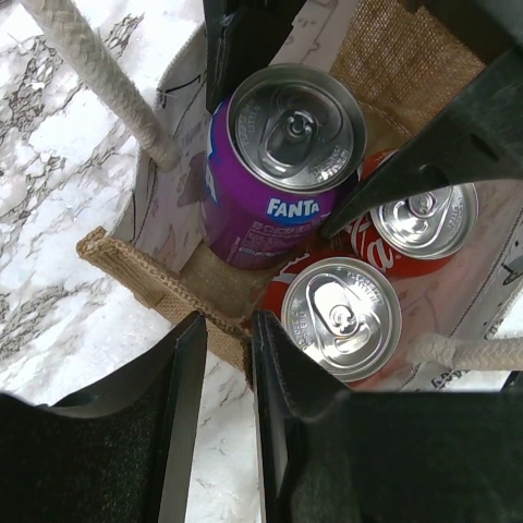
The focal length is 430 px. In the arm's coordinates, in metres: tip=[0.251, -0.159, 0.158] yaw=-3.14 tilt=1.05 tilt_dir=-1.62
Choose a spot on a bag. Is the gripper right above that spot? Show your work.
Bag: at (403, 65)
Going straight down, the gripper lands at: (228, 320)
Gap right in the picture ≈ 0.099 m
Gap up in the picture ≈ 0.142 m
Picture right, in the arm's axes = (cos(yaw), sin(yaw)) = (cos(-3.14), sin(-3.14)) = (-1.000, -0.002)
Picture up, in the arm's axes = (-sin(yaw), cos(yaw)) = (0.002, -1.000)
Move = gap right × picture right + gap up × picture up = 0.099 × (-1.000, -0.002) + 0.142 × (0.002, -1.000) = (-0.099, -0.142) m
New position = tip + move = (0.251, -0.159) + (-0.099, -0.142) = (0.152, -0.301) m
Distance to move = √((-0.099)² + (-0.142)²) = 0.173 m
Lined up (within 0.02 m)? 0.173 ≥ 0.02, so no
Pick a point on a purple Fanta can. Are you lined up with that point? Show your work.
Purple Fanta can: at (287, 138)
Going straight down, the gripper lands at: (228, 320)
Gap right in the picture ≈ 0.021 m
Gap up in the picture ≈ 0.067 m
Picture right, in the arm's axes = (cos(yaw), sin(yaw)) = (cos(-3.14), sin(-3.14)) = (-1.000, -0.002)
Picture up, in the arm's axes = (-sin(yaw), cos(yaw)) = (0.002, -1.000)
Move = gap right × picture right + gap up × picture up = 0.021 × (-1.000, -0.002) + 0.067 × (0.002, -1.000) = (-0.021, -0.067) m
New position = tip + move = (0.251, -0.159) + (-0.021, -0.067) = (0.230, -0.226) m
Distance to move = √((-0.021)² + (-0.067)²) = 0.070 m
Lined up (within 0.02 m)? 0.070 ≥ 0.02, so no
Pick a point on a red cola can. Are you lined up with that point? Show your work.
Red cola can: at (411, 236)
Going straight down, the gripper lands at: (228, 320)
Gap right in the picture ≈ 0.083 m
Gap up in the picture ≈ 0.039 m
Picture right, in the arm's axes = (cos(yaw), sin(yaw)) = (cos(-3.14), sin(-3.14)) = (-1.000, -0.002)
Picture up, in the arm's axes = (-sin(yaw), cos(yaw)) = (0.002, -1.000)
Move = gap right × picture right + gap up × picture up = 0.083 × (-1.000, -0.002) + 0.039 × (0.002, -1.000) = (-0.083, -0.039) m
New position = tip + move = (0.251, -0.159) + (-0.083, -0.039) = (0.168, -0.198) m
Distance to move = √((-0.083)² + (-0.039)²) = 0.092 m
Lined up (within 0.02 m)? 0.092 ≥ 0.02, so no
